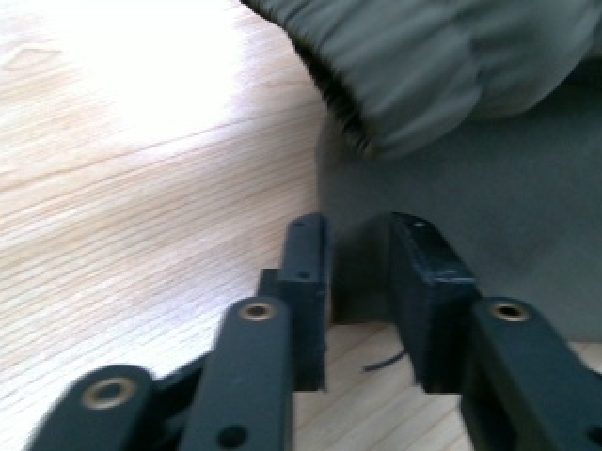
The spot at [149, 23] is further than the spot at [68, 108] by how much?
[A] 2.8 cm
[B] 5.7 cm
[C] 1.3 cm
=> [A] 2.8 cm
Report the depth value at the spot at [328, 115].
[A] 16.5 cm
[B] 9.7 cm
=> [A] 16.5 cm
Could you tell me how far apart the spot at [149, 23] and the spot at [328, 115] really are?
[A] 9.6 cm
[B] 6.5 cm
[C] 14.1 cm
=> [A] 9.6 cm
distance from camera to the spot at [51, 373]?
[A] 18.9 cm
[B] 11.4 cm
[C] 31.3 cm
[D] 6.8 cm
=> [B] 11.4 cm
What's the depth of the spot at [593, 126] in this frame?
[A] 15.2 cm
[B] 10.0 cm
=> [A] 15.2 cm
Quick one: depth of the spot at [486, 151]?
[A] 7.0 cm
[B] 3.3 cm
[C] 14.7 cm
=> [C] 14.7 cm
